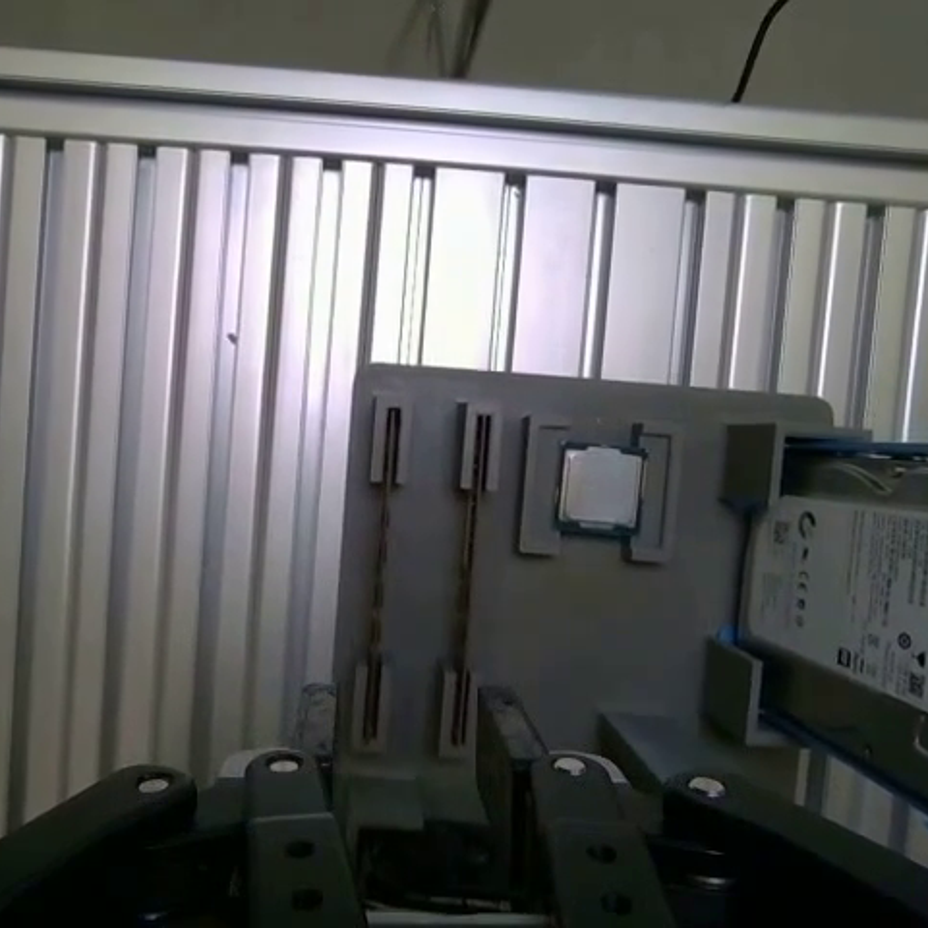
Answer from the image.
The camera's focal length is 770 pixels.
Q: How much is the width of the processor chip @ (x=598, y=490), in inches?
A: Best guess: 1.3 in.
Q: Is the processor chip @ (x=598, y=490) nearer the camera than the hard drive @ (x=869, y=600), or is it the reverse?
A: Going with the hard drive.
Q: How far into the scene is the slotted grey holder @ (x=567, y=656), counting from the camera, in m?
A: I'd estimate 0.327 m.
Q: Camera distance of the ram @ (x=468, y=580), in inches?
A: Approximately 12.7 in.
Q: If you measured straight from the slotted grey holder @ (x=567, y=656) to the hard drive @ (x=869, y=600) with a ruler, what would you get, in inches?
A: The distance is about 4.6 in.
